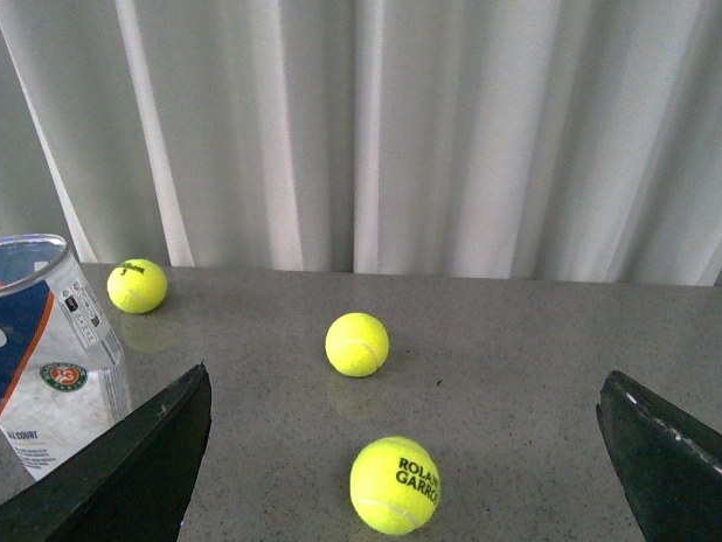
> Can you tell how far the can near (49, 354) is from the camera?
Looks like 9.9 inches.
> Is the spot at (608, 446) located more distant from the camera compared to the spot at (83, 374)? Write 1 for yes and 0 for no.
0
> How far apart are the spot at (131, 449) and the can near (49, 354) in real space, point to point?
They're about 8.8 inches apart.
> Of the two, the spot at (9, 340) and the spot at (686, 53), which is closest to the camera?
I'd say the spot at (9, 340).
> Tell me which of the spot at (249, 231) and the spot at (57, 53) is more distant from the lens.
Farther: the spot at (249, 231)
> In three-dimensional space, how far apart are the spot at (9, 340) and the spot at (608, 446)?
Roughly 10.7 inches.
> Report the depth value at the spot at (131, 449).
Estimated at 2.8 inches.
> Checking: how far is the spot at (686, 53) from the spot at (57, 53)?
Close to 29.0 inches.
